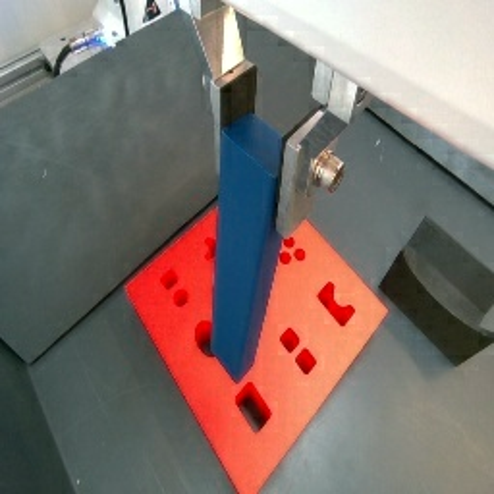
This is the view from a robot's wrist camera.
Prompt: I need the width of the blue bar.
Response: roughly 35 millimeters

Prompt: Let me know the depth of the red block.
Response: roughly 360 millimeters

